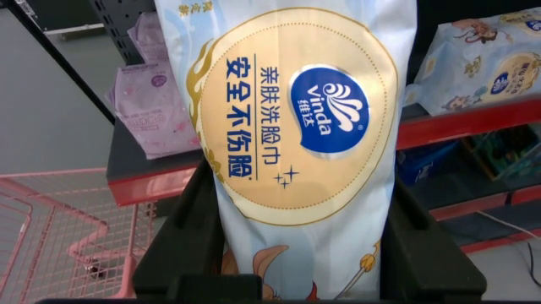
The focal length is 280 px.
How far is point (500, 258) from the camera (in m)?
1.070
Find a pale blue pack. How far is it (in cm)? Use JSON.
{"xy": [479, 67], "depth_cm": 34.9}
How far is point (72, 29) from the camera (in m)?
2.118
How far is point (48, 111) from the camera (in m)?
1.842
